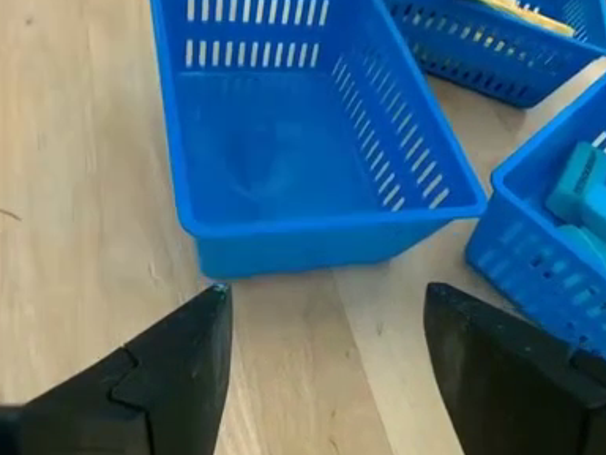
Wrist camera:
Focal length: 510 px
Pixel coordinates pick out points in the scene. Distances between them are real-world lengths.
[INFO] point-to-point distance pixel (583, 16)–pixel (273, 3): 199 millimeters
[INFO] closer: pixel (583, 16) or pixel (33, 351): pixel (33, 351)
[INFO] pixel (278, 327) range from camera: 208 millimeters
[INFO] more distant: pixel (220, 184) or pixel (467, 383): pixel (220, 184)
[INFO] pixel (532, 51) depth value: 286 millimeters
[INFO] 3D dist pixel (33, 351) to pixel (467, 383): 157 millimeters
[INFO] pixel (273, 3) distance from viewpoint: 261 millimeters
